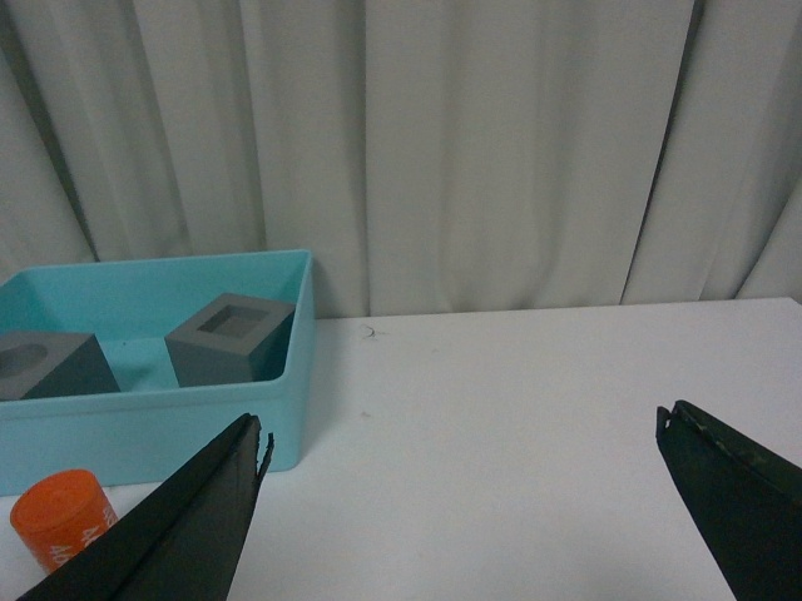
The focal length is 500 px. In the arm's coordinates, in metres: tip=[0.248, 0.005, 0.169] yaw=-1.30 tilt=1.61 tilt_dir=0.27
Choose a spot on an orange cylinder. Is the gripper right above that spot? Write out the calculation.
Orange cylinder: pixel (63, 521)
Spot straight below the gripper: below the picture
Offset right in the picture: about -0.211 m
Offset up in the picture: about 0.118 m
Picture right, in the arm's axes = (cos(yaw), sin(yaw)) = (cos(-1.30), sin(-1.30)) = (0.267, -0.964)
Picture up, in the arm's axes = (-sin(yaw), cos(yaw)) = (0.964, 0.267)
Move = offset right * picture right + offset up * picture up = -0.211 * (0.267, -0.964) + 0.118 * (0.964, 0.267) = (0.057, 0.235) m
New position = tip + move = (0.248, 0.005) + (0.057, 0.235) = (0.305, 0.240) m
Length of the move = sqrt(0.057^2 + 0.235^2) = 0.242 m
Lined up (within 0.02 m)? 0.242 >= 0.02, so no
